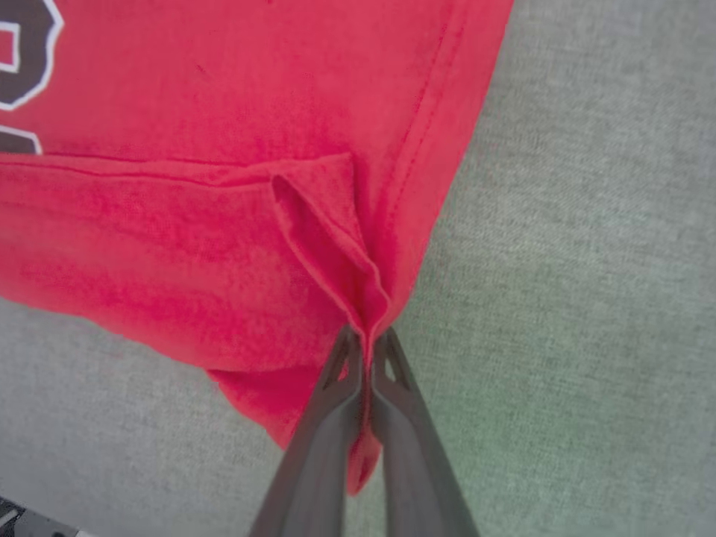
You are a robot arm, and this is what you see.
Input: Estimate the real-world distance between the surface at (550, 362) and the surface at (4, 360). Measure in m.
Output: roughly 0.198 meters
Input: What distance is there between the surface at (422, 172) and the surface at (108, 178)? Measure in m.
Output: roughly 0.100 meters
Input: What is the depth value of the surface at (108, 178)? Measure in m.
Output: roughly 0.118 meters
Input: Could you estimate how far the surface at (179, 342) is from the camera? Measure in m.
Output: roughly 0.122 meters
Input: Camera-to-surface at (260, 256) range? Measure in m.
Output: roughly 0.112 meters
